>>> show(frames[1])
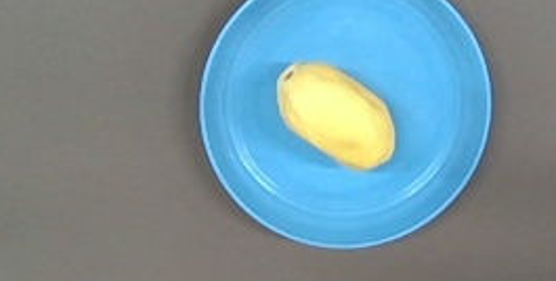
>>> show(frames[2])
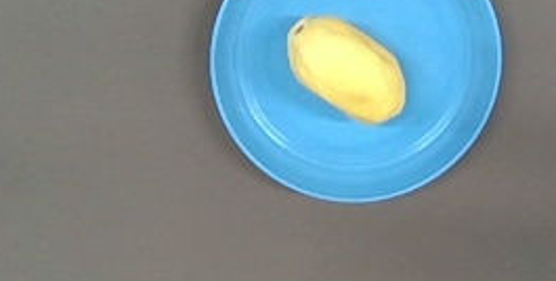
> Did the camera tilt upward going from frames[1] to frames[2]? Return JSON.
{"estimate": "no"}
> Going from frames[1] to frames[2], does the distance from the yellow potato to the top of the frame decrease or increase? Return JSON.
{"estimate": "decrease"}
